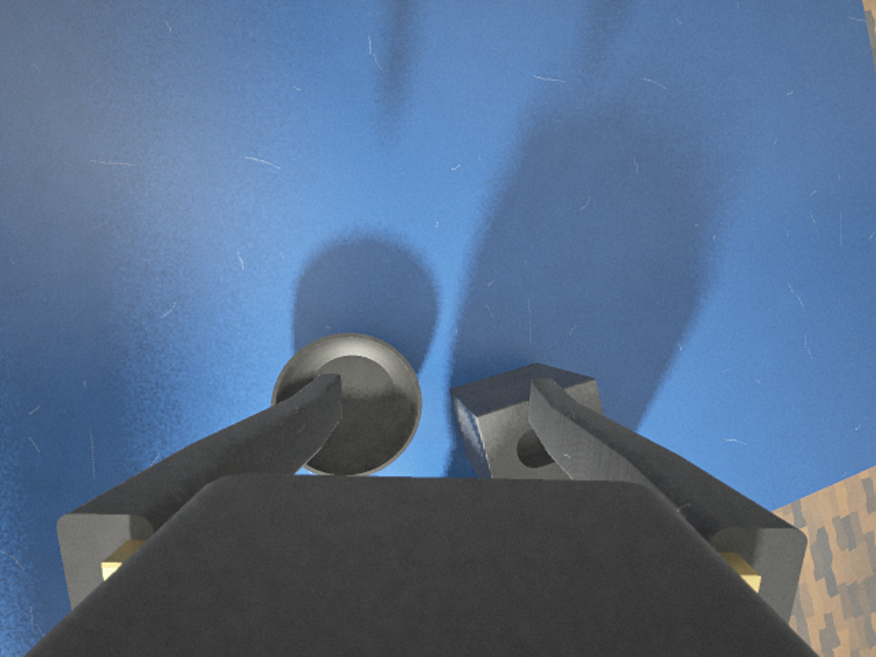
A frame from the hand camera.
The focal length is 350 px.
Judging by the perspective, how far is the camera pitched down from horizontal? about 81°
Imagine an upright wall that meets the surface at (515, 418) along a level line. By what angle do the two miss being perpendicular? about 0°
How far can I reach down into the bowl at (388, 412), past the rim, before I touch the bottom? about 20 mm
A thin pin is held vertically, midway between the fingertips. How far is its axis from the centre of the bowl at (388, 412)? about 45 mm
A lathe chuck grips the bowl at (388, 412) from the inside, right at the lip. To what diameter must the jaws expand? about 79 mm
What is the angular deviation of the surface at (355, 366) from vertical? about 90°
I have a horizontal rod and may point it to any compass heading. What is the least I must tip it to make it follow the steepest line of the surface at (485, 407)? about 89°
